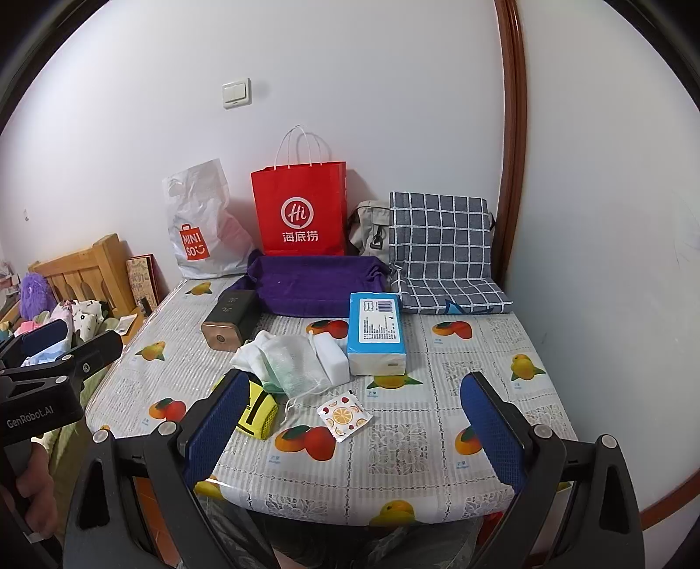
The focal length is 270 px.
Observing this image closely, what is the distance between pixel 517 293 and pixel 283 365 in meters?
0.711

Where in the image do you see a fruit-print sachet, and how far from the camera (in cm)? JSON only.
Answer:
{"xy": [345, 416], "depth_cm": 35.6}

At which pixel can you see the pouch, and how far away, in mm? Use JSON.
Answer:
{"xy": [258, 409], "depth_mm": 340}

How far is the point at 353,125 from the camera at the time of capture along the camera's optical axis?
25.01 inches

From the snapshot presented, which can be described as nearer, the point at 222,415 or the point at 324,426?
the point at 222,415

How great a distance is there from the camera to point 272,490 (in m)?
0.262

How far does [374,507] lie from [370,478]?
4.1 centimetres

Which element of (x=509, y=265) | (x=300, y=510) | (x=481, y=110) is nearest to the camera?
(x=300, y=510)

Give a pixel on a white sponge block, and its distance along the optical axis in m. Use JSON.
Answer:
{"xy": [331, 356], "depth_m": 0.396}

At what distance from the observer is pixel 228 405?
86 mm

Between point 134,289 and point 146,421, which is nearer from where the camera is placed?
point 146,421

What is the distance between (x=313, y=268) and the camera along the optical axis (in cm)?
70.6

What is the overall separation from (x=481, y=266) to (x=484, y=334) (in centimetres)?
21.7

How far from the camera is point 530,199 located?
24.08 inches

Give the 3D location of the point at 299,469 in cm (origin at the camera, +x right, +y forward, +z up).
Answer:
(-7.1, 29.0, -22.0)

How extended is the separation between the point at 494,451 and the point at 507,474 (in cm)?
1.2

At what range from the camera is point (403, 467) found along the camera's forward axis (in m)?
0.293

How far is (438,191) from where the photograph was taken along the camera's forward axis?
2.405 feet

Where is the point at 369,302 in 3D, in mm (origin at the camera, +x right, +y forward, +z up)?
(25, 492, -9)

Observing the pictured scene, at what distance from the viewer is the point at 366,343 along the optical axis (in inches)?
16.04
